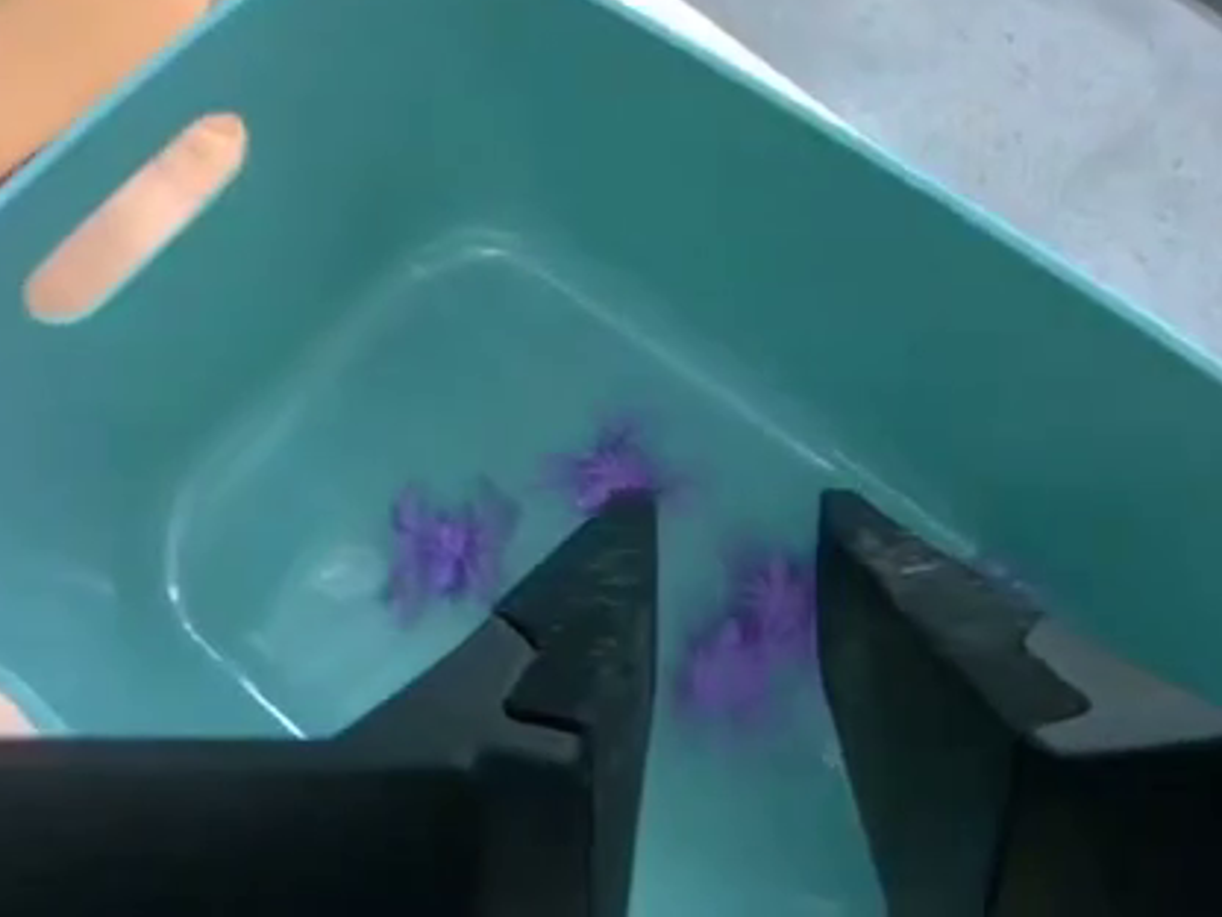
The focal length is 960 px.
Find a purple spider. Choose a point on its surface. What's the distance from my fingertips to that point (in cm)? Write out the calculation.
Where the fingertips would meet: at (753, 543), depth ≈ 10.9 cm
Purple spider: at (450, 539), depth ≈ 20.0 cm
Forward = object depth - fingertip depth = 20.0 - 10.9 = 9.1 cm
Right of the fingertips ≈ -5.5 cm
Down from the fingertips ≈ 1.5 cm
Distance = √(forward² + right² + down²) = √(9.1² + (-5.5)² + 1.5²) = 10.7 cm
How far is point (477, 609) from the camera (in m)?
0.20
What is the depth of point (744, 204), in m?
0.17
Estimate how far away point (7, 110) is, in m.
0.22
